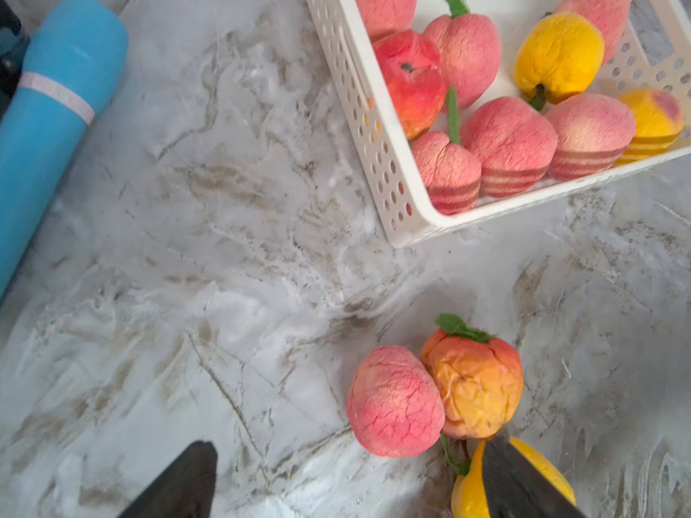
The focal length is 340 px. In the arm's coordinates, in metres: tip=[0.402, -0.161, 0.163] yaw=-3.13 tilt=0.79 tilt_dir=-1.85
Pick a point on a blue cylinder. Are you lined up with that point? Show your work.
Blue cylinder: at (79, 44)
Spot straight below the gripper: (290, 405)
Gap right in the picture ≈ -0.140 m
Gap up in the picture ≈ 0.199 m
Picture right, in the arm's axes = (cos(yaw), sin(yaw)) = (cos(-3.13), sin(-3.13)) = (-1.000, -0.012)
Picture up, in the arm's axes = (-sin(yaw), cos(yaw)) = (0.012, -1.000)
Move = gap right × picture right + gap up × picture up = -0.140 × (-1.000, -0.012) + 0.199 × (0.012, -1.000) = (0.142, -0.197) m
Target = tip + move = (0.402, -0.161) + (0.142, -0.197) = (0.544, -0.358) m
Distance to move = √(0.142² + (-0.197)²) = 0.243 m
Lined up (within 0.02 m)? 0.243 ≥ 0.02, so no
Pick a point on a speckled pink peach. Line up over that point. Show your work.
Speckled pink peach: at (394, 405)
Spot straight below the gripper: (290, 405)
Gap right in the picture ≈ 0.050 m
Gap up in the picture ≈ 0.003 m
Picture right, in the arm's axes = (cos(yaw), sin(yaw)) = (cos(-3.13), sin(-3.13)) = (-1.000, -0.012)
Picture up, in the arm's axes = (-sin(yaw), cos(yaw)) = (0.012, -1.000)
Move = gap right × picture right + gap up × picture up = 0.050 × (-1.000, -0.012) + 0.003 × (0.012, -1.000) = (-0.050, -0.004) m
Target = tip + move = (0.402, -0.161) + (-0.050, -0.004) = (0.352, -0.165) m
Distance to move = √((-0.050)² + (-0.004)²) = 0.050 m
Lined up to begin with (within 0.02 m)? 0.050 ≥ 0.02, so no
